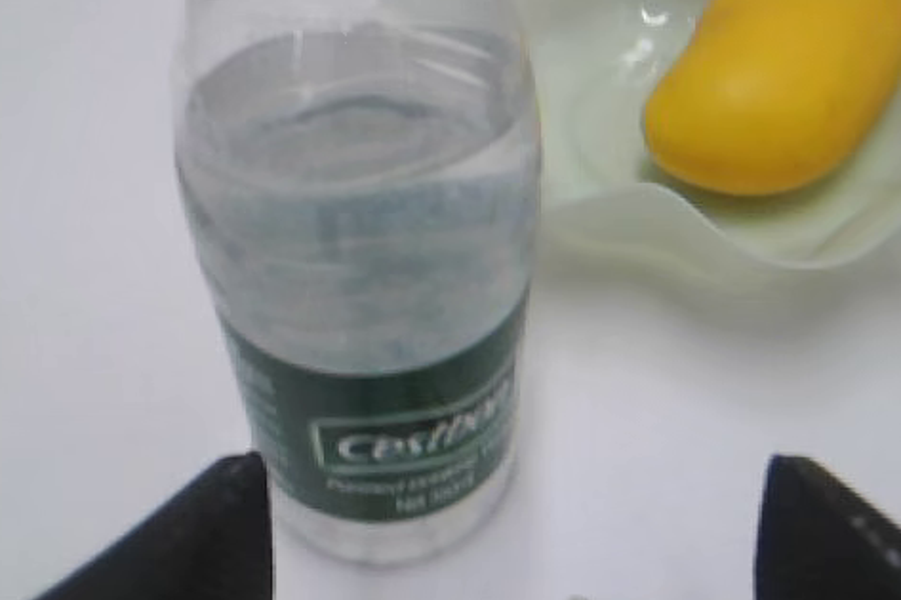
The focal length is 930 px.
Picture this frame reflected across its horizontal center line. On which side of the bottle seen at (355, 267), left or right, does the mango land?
right
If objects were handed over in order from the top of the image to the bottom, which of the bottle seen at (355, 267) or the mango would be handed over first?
the mango
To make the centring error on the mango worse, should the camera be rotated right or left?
left
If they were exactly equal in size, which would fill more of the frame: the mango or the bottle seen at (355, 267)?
the bottle
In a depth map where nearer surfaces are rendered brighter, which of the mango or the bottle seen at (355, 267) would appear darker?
the mango
